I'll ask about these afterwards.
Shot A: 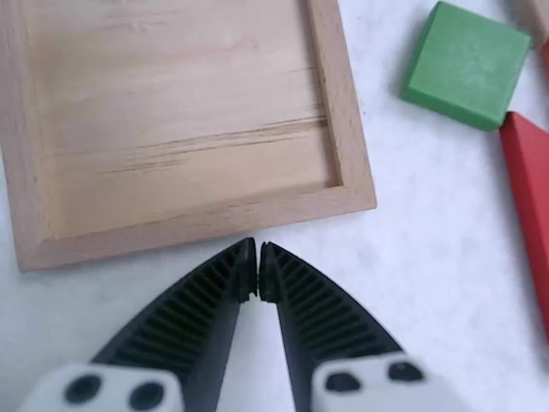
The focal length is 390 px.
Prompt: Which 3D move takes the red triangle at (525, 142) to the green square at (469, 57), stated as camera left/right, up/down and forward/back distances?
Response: left: 2 cm, up: 3 cm, forward: 0 cm

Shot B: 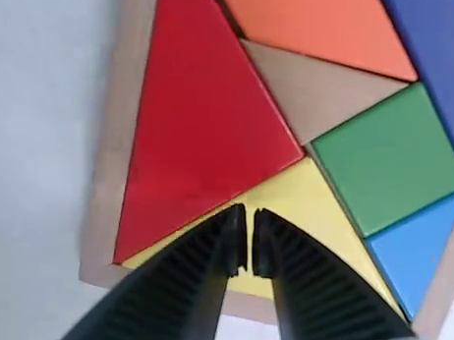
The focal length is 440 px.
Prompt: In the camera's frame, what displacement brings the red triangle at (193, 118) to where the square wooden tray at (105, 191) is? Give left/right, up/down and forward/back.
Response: left: 3 cm, down: 2 cm, forward: 1 cm

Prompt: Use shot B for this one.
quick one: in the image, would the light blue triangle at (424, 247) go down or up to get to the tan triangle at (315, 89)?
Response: up

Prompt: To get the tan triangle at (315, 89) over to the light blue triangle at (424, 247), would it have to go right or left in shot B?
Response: right

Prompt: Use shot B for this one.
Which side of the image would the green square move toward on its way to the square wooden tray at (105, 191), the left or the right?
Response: left

